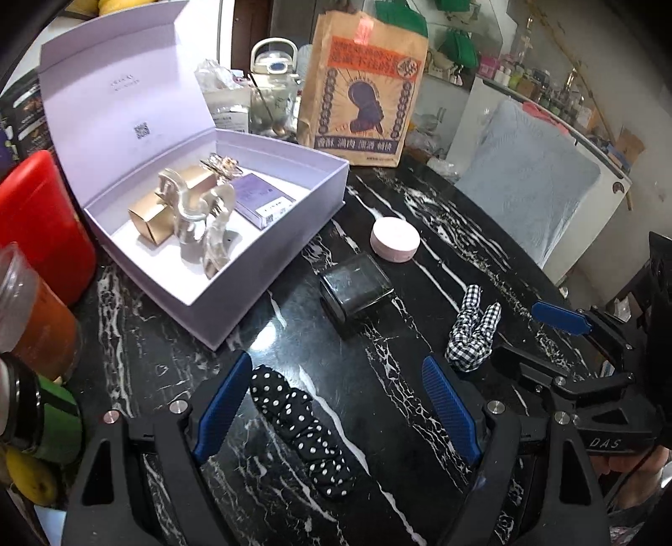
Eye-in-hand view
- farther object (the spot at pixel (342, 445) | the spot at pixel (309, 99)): spot at pixel (309, 99)
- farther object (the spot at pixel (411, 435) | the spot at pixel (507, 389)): spot at pixel (507, 389)
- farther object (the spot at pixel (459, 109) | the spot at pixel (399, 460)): spot at pixel (459, 109)
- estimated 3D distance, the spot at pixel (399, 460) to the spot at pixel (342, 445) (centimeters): 4
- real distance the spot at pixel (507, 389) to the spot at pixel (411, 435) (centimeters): 11
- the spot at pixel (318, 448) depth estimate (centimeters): 13
